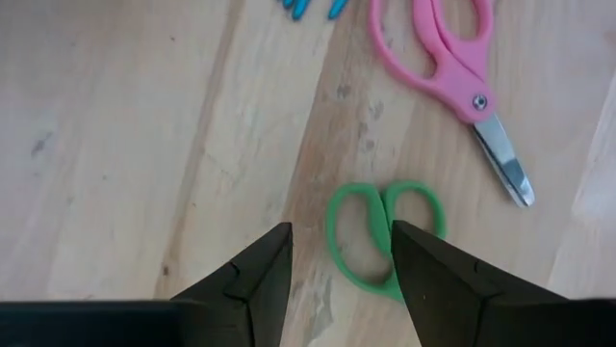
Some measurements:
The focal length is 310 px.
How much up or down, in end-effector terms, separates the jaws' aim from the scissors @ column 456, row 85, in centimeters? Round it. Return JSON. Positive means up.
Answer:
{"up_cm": 5}
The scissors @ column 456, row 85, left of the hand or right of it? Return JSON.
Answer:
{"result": "right"}
